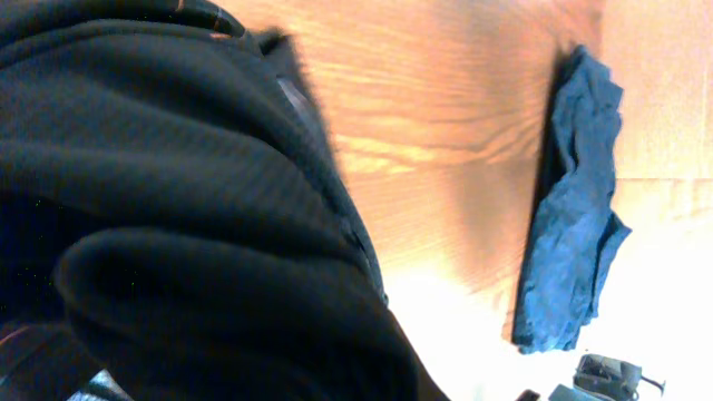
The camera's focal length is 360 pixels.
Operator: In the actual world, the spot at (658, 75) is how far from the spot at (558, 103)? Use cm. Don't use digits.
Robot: Thirty-three centimetres
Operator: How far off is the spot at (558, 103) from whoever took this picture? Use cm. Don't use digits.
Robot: Fifty-six centimetres
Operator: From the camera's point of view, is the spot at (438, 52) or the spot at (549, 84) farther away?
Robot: The spot at (549, 84)
